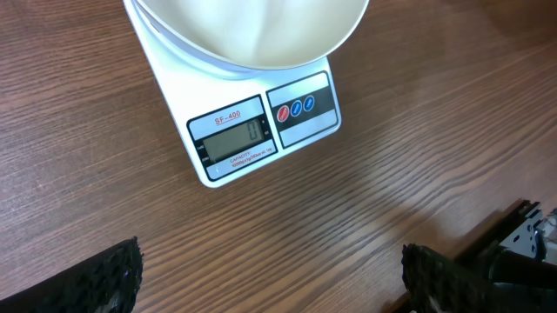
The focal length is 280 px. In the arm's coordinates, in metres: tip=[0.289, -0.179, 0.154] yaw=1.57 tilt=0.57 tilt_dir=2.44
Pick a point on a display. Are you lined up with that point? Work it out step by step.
Display: pixel (242, 136)
Going straight down, the gripper lands at: (205, 189)
Error right in the image ≈ 0.028 m
Error up in the image ≈ 0.048 m
Image right, in the arm's axes = (cos(yaw), sin(yaw)) = (cos(1.57), sin(1.57)) = (0.001, 1.000)
Image up, in the arm's axes = (-sin(yaw), cos(yaw)) = (-1.000, 0.001)
Move = error right × image right + error up × image up = 0.028 × (0.001, 1.000) + 0.048 × (-1.000, 0.001) = (-0.048, 0.028) m
Goal = tip + move = (0.289, -0.179) + (-0.048, 0.028) = (0.241, -0.151) m
Length of the move = √((-0.048)² + 0.028²) = 0.056 m
Lined up (within 0.02 m)? 0.056 ≥ 0.02, so no
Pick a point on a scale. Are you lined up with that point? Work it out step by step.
Scale: pixel (250, 116)
Going straight down, the gripper lands at: (205, 189)
Error right in the image ≈ 0.034 m
Error up in the image ≈ 0.065 m
Image right, in the arm's axes = (cos(yaw), sin(yaw)) = (cos(1.57), sin(1.57)) = (0.001, 1.000)
Image up, in the arm's axes = (-sin(yaw), cos(yaw)) = (-1.000, 0.001)
Move = error right × image right + error up × image up = 0.034 × (0.001, 1.000) + 0.065 × (-1.000, 0.001) = (-0.065, 0.034) m
Goal = tip + move = (0.289, -0.179) + (-0.065, 0.034) = (0.224, -0.145) m
Length of the move = √((-0.065)² + 0.034²) = 0.073 m
Lined up (within 0.02 m)? 0.073 ≥ 0.02, so no
